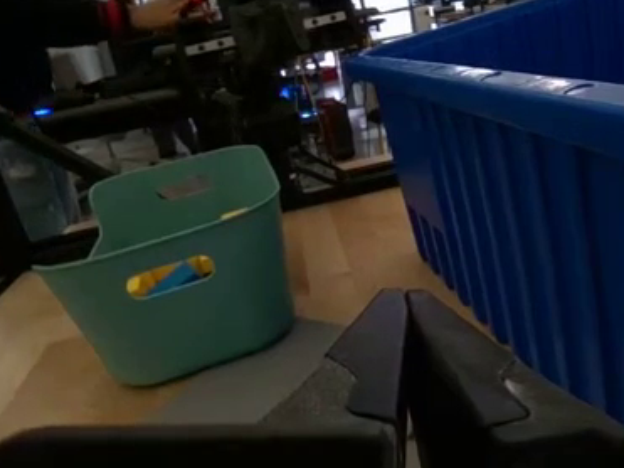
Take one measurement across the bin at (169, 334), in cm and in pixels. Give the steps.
True size ≈ 16.0 cm
Opposite edges: (64, 304), (281, 232)
Apparent size = sqrt((281 - 64)^2 + (304 - 232)^2) = 229 px
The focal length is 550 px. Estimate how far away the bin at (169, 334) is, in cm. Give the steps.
Distance = focal length * true size / apparent size = 550 * 16.0 / 229 = 38.4 cm
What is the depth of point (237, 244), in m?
0.394
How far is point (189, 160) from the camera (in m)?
0.560
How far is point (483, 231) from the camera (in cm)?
32.1
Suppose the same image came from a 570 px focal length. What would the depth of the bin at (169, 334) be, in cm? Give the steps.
Distance = focal length * true size / apparent size = 570 * 16.0 / 229 = 39.8 cm
